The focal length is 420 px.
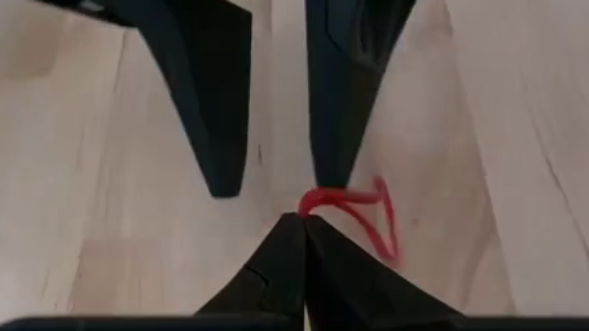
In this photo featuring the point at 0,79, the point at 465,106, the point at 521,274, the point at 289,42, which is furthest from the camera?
the point at 0,79

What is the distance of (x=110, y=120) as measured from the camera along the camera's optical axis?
0.224 meters

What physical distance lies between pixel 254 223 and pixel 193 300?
0.139ft

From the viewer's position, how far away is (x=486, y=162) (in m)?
0.184

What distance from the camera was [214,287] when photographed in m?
0.179

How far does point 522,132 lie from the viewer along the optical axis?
0.187m

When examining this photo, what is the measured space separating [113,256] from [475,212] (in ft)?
0.529

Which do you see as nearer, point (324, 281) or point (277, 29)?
point (324, 281)

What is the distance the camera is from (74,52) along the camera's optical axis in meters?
0.250

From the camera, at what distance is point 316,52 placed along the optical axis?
10.7 centimetres

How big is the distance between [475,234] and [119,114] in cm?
18.5

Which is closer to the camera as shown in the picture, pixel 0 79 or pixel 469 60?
pixel 469 60

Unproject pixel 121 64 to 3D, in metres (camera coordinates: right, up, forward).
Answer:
(-0.102, 0.060, 0.239)

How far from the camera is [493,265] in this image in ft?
0.546

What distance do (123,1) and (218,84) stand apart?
3.9 centimetres

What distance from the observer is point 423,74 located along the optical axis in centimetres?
20.6

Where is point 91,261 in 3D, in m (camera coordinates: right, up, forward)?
(-0.096, -0.046, 0.192)

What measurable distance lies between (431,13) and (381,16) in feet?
0.386

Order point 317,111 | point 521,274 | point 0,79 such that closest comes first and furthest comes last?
point 317,111
point 521,274
point 0,79

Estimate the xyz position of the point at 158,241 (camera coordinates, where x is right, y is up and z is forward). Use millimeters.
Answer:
(-63, -35, 191)

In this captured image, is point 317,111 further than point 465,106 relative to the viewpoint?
No

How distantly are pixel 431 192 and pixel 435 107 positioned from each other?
0.136 ft

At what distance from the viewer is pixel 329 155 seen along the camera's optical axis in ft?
0.362
